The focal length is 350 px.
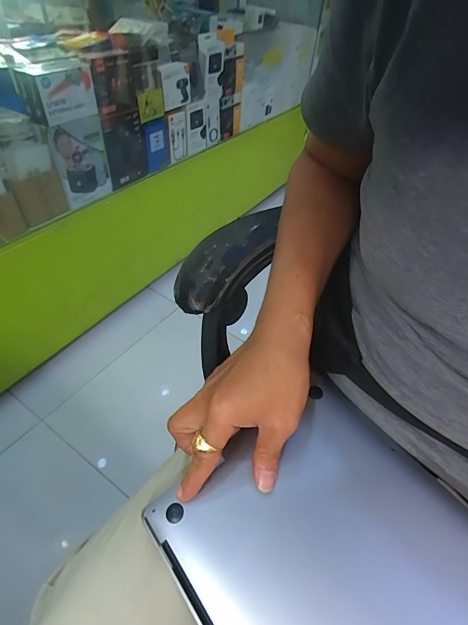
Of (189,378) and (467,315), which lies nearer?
(467,315)

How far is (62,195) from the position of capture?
89.0 centimetres

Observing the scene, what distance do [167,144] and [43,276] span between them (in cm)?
57.0

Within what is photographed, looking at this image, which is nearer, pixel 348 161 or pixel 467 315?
pixel 467 315

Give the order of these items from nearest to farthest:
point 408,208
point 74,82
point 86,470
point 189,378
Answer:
point 408,208, point 74,82, point 86,470, point 189,378

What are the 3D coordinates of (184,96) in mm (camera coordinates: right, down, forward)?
(-160, -698, 1130)

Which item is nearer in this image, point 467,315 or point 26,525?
point 467,315

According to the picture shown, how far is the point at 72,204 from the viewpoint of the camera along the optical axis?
3.042 feet

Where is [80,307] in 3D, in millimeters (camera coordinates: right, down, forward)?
(-486, -16, 1107)

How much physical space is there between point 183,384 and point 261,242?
0.819 m

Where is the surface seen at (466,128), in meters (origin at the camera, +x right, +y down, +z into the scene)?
(0.129, -0.102, 0.193)

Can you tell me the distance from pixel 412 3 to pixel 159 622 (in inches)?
16.88

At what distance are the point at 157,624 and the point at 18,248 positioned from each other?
835 mm

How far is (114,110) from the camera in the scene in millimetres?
907

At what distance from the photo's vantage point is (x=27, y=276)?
2.941 ft

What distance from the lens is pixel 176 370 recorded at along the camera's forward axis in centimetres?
119.8

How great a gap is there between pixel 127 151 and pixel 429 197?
3.211 feet

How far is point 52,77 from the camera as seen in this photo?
0.757 metres

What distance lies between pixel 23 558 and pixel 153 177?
1071 millimetres

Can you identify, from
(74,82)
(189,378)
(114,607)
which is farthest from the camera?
(189,378)

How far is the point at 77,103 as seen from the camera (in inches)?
31.71

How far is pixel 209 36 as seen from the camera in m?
1.171

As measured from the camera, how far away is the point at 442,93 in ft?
0.633
